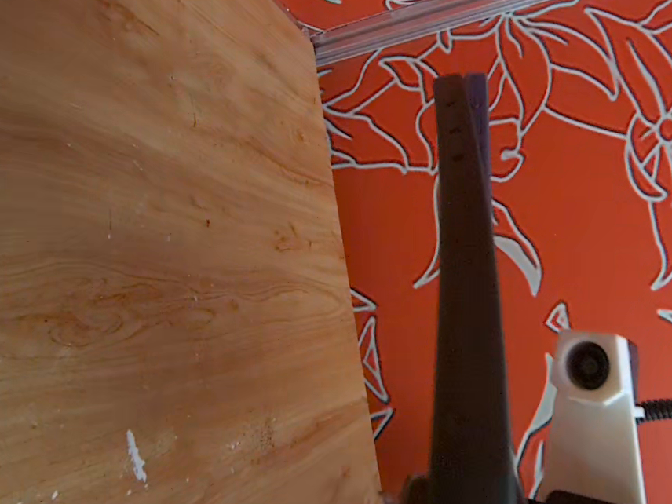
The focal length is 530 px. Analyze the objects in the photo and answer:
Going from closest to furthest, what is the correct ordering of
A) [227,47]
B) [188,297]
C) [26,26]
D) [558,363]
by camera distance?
1. [558,363]
2. [26,26]
3. [188,297]
4. [227,47]

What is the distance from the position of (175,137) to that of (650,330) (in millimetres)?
586

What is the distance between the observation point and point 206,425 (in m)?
0.390

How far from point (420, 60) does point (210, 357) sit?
21.01 inches

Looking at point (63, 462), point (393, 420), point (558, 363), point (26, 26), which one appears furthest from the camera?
point (393, 420)

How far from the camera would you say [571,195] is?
2.200 ft

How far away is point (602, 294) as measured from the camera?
2.130 feet

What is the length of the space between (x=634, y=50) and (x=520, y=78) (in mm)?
162

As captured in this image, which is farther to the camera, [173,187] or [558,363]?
[173,187]

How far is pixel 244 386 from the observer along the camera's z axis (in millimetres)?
438

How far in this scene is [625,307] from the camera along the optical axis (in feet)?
2.092

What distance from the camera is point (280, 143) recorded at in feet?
1.904

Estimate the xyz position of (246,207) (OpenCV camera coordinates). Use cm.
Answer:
(-7.3, -3.9, 49.2)

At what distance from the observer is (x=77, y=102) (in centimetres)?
33.7

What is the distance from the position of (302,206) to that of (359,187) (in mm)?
201

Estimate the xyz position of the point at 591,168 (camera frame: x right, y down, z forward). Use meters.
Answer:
(0.349, -0.106, 0.662)

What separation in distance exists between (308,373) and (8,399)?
295 millimetres

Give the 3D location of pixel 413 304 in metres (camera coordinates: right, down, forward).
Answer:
(0.114, 0.067, 0.746)

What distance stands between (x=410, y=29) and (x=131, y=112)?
0.505 m

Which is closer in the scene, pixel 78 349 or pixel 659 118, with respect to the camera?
pixel 78 349

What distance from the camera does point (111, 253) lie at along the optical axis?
0.340 metres

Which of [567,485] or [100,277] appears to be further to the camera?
[100,277]

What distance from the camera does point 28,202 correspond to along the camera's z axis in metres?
0.297
